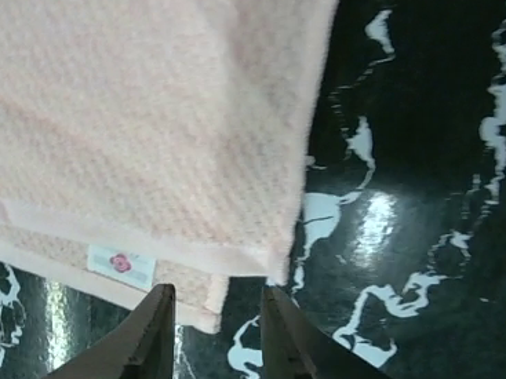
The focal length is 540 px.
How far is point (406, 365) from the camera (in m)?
0.203
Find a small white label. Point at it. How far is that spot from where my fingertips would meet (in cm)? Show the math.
Where the fingertips would meet: pixel (216, 298), depth ≈ 14.9 cm
Small white label: pixel (130, 269), depth ≈ 22.3 cm
Forward = object depth − fingertip depth = 22.3 − 14.9 = 7.4 cm
Right of the fingertips ≈ -3.7 cm
Down from the fingertips ≈ -0.2 cm
Straight-line distance = √(forward² + right² + down²) = √(7.4² + (-3.7)² + (-0.2)²) = 8.3 cm
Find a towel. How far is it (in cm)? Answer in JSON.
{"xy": [66, 80], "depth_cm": 19.2}
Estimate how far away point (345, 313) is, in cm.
20.2
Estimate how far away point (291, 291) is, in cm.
20.5
